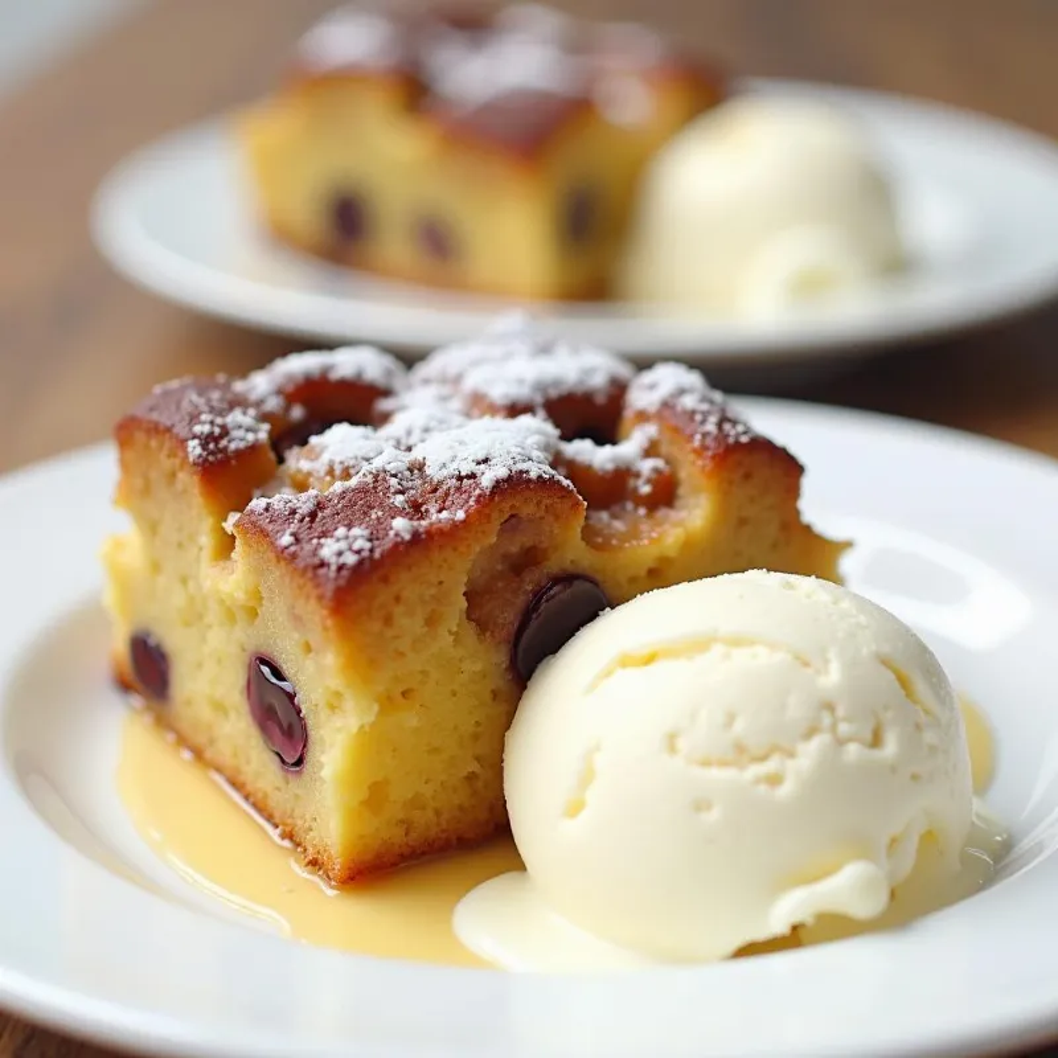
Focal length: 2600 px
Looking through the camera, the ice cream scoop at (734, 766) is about 0.293 m away.
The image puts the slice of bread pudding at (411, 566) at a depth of 0.306 m.
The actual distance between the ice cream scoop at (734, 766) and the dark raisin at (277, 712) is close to 0.063 m.
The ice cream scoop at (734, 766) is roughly 0.052 m across.
